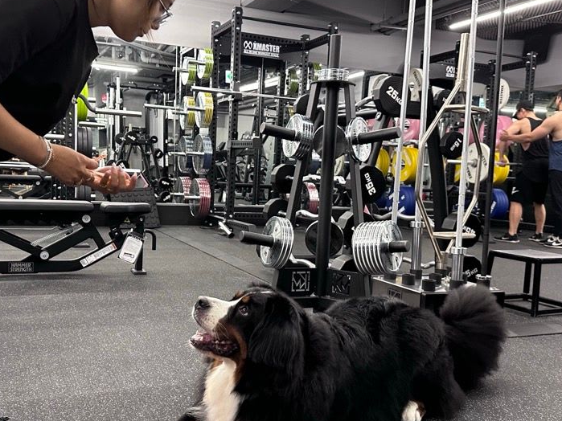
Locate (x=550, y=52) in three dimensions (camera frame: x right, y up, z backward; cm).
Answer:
(506, 296, -1073)

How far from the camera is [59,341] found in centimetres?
233

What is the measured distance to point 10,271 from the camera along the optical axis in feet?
11.3

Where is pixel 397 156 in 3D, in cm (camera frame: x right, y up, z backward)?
(58, 27, -278)

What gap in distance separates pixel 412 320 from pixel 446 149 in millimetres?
2659

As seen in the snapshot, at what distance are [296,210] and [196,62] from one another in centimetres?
453

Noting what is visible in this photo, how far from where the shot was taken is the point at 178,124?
934 centimetres

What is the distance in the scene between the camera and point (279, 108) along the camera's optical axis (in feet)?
22.6

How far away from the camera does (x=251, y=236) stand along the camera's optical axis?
2.82 metres

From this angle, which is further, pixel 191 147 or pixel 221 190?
pixel 221 190

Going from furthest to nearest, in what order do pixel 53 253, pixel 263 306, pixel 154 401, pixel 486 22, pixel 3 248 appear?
pixel 486 22, pixel 3 248, pixel 53 253, pixel 154 401, pixel 263 306

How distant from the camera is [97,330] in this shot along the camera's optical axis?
98.6 inches

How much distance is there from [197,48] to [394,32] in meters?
4.02

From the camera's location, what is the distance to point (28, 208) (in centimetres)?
343

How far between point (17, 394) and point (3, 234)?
198 cm

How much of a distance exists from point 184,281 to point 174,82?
7344mm

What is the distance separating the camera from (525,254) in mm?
3153

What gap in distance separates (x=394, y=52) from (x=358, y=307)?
9.77 meters

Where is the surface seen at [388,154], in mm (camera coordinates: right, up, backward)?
(1334, 688, -6950)

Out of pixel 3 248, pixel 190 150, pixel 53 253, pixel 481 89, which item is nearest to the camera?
pixel 53 253

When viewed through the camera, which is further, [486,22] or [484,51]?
[484,51]

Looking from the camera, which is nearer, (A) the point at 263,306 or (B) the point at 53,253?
(A) the point at 263,306

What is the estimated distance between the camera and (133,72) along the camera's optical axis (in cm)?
1152
